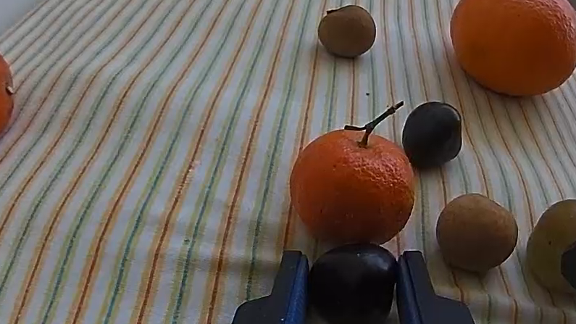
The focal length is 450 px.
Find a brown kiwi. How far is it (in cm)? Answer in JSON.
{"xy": [477, 232], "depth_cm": 13.1}
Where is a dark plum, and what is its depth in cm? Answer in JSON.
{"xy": [351, 285], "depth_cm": 10.9}
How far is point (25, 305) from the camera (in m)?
0.093
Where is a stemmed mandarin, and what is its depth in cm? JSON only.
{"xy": [351, 187], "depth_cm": 12.1}
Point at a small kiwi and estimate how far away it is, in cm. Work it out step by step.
Location: (348, 30)
Edges: (319, 41), (374, 23)
Size in the image = sqrt((374 - 319)**2 + (41 - 23)**2) = 58 px
True size ~ 2.8 cm
Distance from the camera = focal length * true size / size in the image = 450 * 2.8 / 58 = 21.7 cm
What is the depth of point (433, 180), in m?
0.166
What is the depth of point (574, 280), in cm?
12.3
